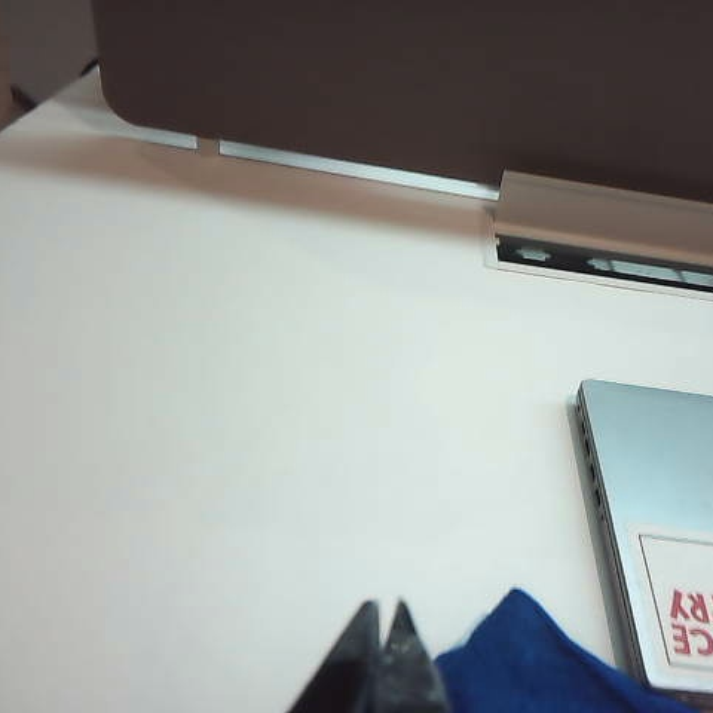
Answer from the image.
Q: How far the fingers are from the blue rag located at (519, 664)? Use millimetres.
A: 242
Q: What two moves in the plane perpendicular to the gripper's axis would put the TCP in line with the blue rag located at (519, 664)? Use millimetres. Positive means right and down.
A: 39, 194
